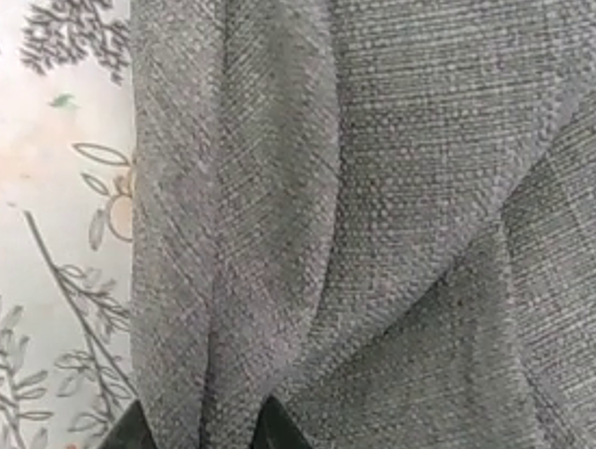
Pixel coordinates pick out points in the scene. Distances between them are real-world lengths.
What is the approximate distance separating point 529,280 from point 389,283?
0.071 feet

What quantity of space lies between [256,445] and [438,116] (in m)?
0.06

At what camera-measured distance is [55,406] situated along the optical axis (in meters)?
0.16

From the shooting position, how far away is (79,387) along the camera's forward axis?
0.16 metres

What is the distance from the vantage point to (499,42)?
0.429 feet

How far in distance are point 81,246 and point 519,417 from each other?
0.08 m

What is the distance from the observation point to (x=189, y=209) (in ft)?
0.40

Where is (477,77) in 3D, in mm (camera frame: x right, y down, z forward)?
(26, -21, 131)

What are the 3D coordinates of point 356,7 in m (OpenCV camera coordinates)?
(0.008, -0.032, 0.134)

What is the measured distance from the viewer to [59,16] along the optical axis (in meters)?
0.15

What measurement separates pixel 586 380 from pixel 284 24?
0.07 metres

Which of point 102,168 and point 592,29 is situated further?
point 102,168

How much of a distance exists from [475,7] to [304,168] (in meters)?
0.04

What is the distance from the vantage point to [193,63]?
12.5cm

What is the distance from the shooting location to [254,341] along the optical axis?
0.398 feet

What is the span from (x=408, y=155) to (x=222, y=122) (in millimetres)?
29

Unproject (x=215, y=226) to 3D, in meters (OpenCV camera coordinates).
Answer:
(-0.012, 0.000, 0.122)

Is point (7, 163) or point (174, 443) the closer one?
point (174, 443)

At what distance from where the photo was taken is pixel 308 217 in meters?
0.12

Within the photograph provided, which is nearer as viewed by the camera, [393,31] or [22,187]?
[393,31]

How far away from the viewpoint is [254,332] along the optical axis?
0.12 meters
